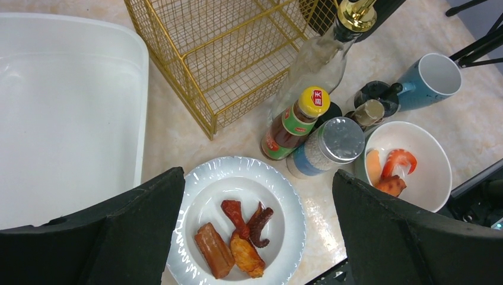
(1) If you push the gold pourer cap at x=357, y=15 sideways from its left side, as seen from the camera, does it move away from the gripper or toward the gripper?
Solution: Away from the gripper.
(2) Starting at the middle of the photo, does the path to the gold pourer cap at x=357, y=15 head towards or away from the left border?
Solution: Away from.
